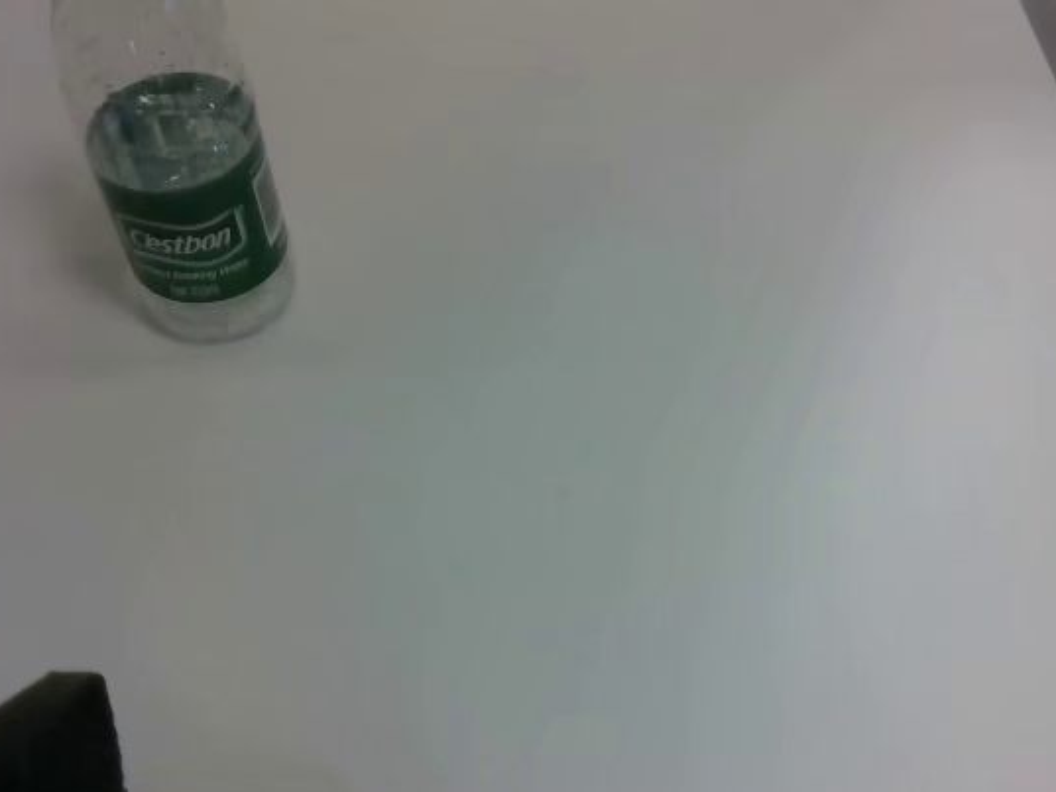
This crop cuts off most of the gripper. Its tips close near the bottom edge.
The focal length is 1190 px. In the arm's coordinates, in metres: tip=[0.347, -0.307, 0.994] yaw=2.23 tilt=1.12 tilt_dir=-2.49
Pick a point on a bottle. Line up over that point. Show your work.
Bottle: at (156, 93)
Where the gripper would land: below the image
Error right in the image ≈ -0.118 m
Error up in the image ≈ 0.270 m
Image right, in the arm's axes = (cos(yaw), sin(yaw)) = (cos(2.23), sin(2.23)) = (-0.612, 0.790)
Image up, in the arm's axes = (-sin(yaw), cos(yaw)) = (-0.790, -0.612)
Move = error right · image right + error up · image up = -0.118 · (-0.612, 0.790) + 0.270 · (-0.790, -0.612) = (-0.141, -0.258) m
Goal = tip + move = (0.347, -0.307) + (-0.141, -0.258) = (0.206, -0.565) m
Length of the move = √((-0.141)² + (-0.258)²) = 0.294 m
Lined up already (within 0.02 m)? 0.294 ≥ 0.02, so no
